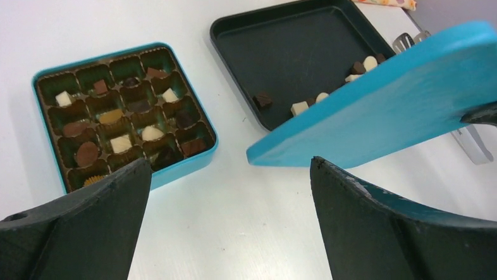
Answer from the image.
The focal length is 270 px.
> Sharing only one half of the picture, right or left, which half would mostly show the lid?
right
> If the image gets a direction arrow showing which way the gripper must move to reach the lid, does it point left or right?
right
